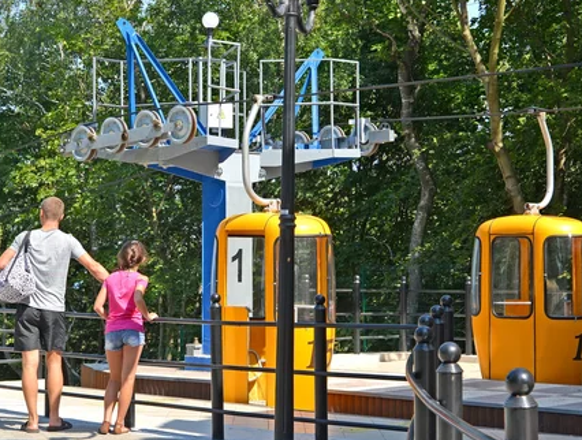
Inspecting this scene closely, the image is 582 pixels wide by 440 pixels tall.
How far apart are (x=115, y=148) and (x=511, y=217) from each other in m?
6.56

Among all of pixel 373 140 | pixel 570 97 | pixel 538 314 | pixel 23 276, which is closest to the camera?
pixel 23 276

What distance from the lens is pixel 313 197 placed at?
37.7 m

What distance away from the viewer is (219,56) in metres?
34.7

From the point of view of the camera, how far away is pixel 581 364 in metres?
16.0

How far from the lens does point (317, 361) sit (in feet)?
32.6

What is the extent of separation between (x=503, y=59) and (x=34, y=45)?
1556 cm

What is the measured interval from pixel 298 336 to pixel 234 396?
1449mm

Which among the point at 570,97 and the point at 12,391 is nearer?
the point at 12,391

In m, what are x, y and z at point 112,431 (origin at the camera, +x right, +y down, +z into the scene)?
(-1.56, 1.84, 10.91)

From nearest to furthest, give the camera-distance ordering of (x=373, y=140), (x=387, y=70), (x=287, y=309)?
1. (x=287, y=309)
2. (x=373, y=140)
3. (x=387, y=70)

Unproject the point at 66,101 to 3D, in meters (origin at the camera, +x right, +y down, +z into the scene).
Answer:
(-6.77, -3.56, 37.53)

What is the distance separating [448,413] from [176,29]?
34690mm

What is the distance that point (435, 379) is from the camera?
4967 mm

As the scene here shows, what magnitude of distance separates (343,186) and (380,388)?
74.7ft

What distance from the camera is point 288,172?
899 centimetres

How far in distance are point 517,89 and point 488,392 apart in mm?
17396

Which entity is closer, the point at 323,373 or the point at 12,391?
the point at 323,373

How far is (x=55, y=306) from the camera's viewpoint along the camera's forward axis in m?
10.8

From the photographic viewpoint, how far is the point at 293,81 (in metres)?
8.85

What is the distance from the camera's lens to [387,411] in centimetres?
1412

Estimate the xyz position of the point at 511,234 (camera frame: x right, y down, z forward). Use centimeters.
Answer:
(281, 18, 1608)
